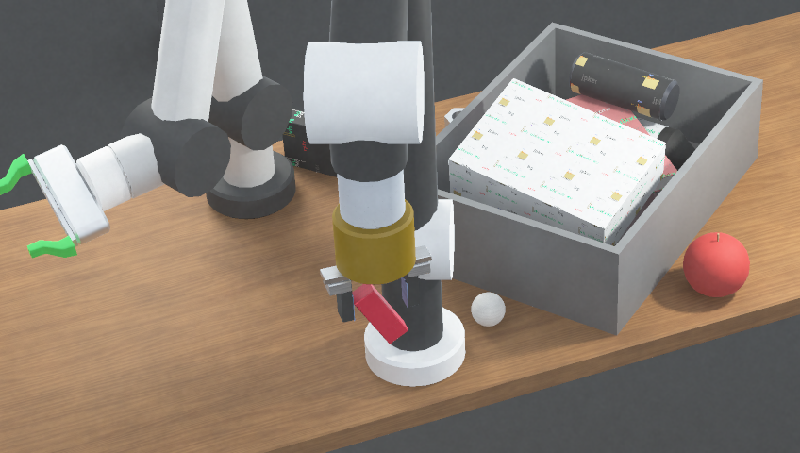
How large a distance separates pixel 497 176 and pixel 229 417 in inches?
16.76

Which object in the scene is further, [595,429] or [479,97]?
[595,429]

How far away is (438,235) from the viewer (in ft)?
6.872

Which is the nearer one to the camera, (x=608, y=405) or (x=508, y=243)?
(x=508, y=243)

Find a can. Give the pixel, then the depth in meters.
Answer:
(624, 86), 2.441 meters

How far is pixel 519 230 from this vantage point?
7.363 ft

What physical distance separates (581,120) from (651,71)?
0.220m

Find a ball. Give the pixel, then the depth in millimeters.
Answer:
[488, 309], 2251 millimeters

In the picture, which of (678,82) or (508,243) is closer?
(508,243)

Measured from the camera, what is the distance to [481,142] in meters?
2.326

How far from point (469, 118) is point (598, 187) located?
226 mm

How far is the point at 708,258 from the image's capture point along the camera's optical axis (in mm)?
2256

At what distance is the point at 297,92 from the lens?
4.174m

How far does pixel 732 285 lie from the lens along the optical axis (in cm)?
226.3

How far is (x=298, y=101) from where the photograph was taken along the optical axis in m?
4.147

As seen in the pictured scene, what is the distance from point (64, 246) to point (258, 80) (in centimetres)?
35.2

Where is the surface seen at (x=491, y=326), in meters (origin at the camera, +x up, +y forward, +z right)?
(-0.116, 2.268, 0.106)

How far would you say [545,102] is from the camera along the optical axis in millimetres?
2361

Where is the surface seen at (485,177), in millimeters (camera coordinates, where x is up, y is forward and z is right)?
(57, 2296, 101)
